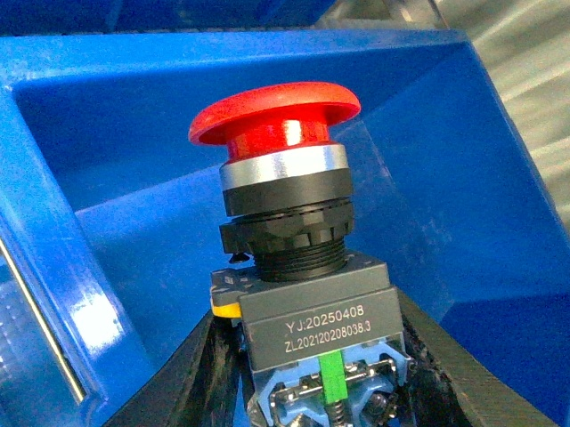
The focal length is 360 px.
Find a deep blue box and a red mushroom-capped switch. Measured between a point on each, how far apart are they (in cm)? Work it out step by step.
Deep blue box: pixel (111, 205), depth ≈ 28.7 cm
Red mushroom-capped switch: pixel (288, 116), depth ≈ 7.7 cm
Gap in the image plane ≈ 14.2 cm
Depth gap = 28.7 − 7.7 = 21.0 cm
Distance = √(gap in the image plane² + depth gap²) = √(14.2² + 21.0²) = 25.4 cm
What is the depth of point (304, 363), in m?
0.076
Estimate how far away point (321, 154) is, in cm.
7.8
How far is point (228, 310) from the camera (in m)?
0.076
